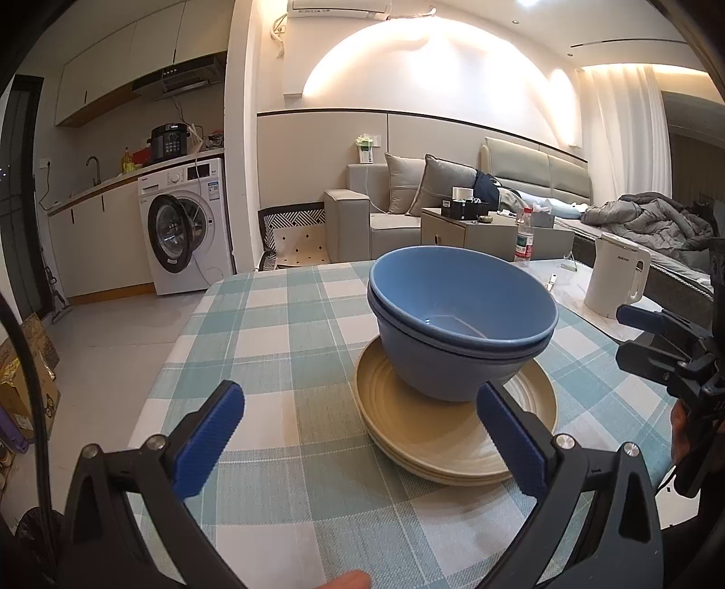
i need the depth for pixel (532, 500)

147 millimetres

i need the depth for pixel (577, 346)

330 millimetres

i need the depth for pixel (313, 385)

293 millimetres

i need the depth for pixel (228, 142)

1322 millimetres

